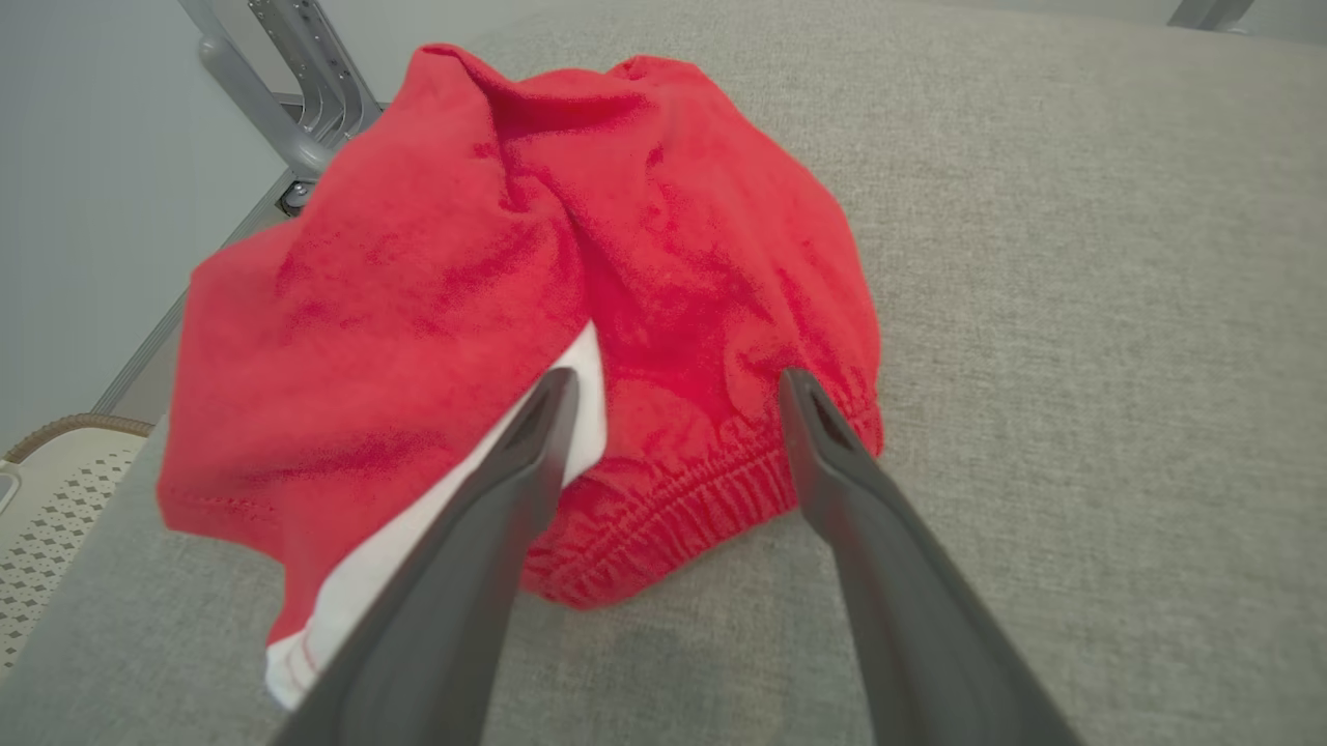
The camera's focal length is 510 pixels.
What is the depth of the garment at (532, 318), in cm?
12.5
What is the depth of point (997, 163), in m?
0.163
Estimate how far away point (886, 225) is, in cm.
15.4
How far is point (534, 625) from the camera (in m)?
0.111
